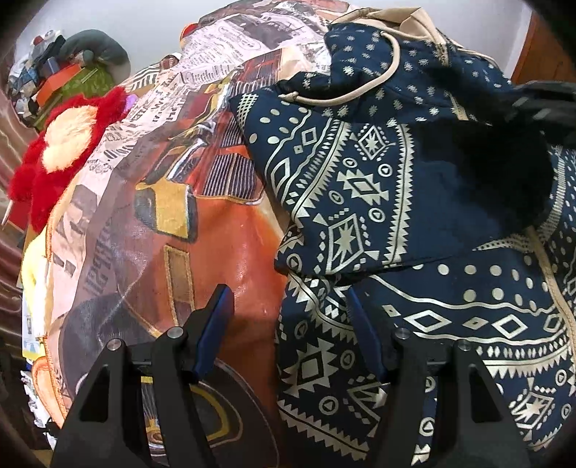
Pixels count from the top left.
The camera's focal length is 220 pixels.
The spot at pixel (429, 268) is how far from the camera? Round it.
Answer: 13 centimetres
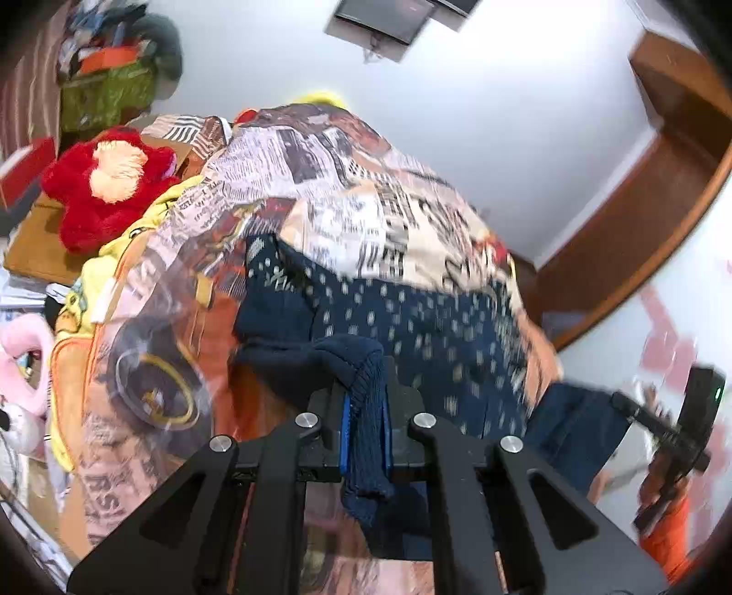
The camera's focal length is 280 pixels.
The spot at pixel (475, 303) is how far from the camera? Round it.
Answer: 43 centimetres
